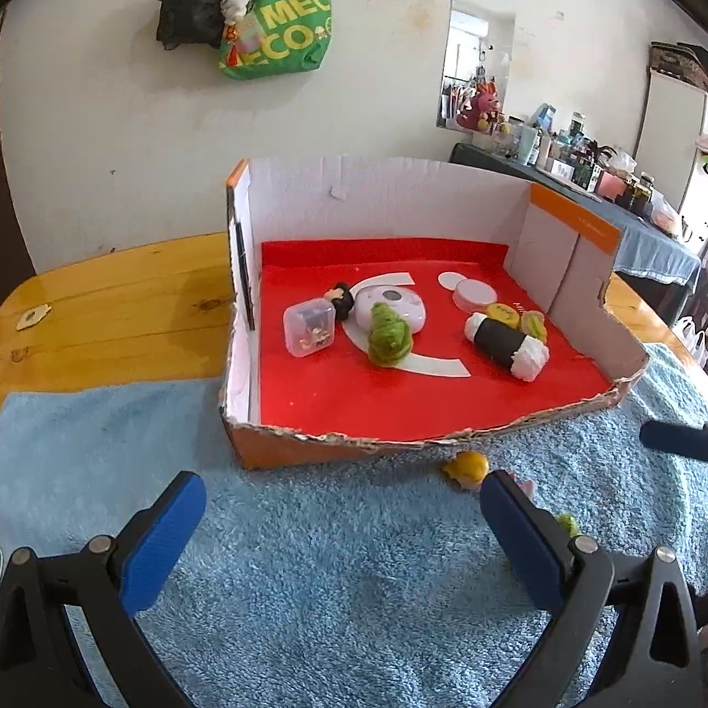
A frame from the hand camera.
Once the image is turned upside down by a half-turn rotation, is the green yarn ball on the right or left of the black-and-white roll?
right

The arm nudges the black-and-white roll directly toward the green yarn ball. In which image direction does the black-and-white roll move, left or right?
left

